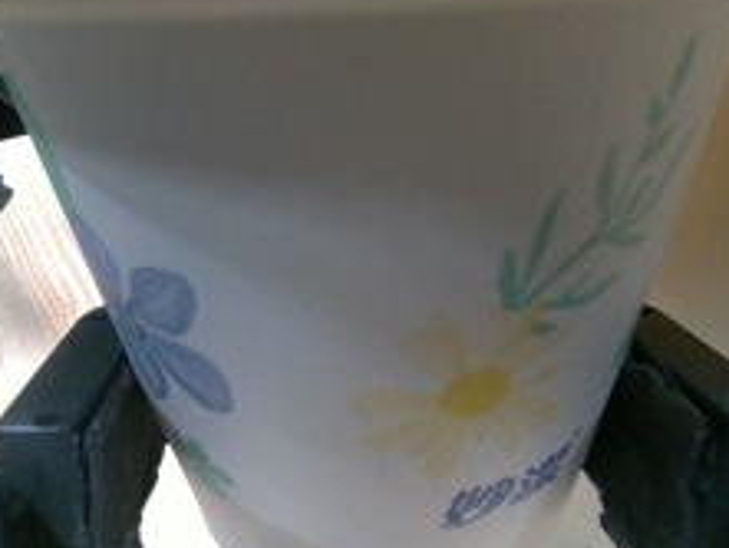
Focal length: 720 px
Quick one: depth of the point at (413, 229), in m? ~0.044 meters.
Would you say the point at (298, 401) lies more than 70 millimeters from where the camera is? No.
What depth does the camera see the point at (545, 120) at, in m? ~0.041 meters.
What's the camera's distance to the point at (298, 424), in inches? ~2.2 inches.
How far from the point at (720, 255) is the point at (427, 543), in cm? ~4.9 centimeters.
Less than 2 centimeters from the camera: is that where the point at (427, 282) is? No.
